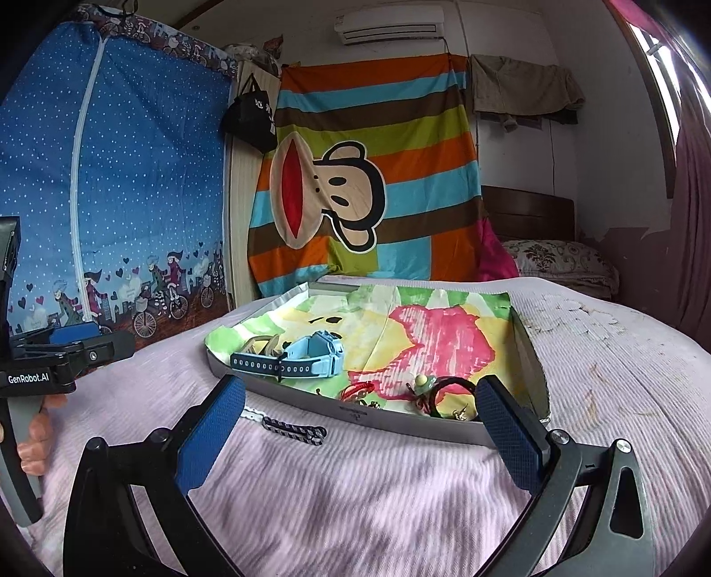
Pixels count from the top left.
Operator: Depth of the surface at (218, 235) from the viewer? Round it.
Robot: 111 centimeters
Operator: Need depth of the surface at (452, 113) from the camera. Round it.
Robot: 128 centimeters
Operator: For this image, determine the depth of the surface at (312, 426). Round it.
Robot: 20 centimeters
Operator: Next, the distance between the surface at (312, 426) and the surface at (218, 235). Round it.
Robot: 116 centimeters
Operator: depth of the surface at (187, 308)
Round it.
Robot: 94 centimeters
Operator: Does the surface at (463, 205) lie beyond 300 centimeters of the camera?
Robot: No
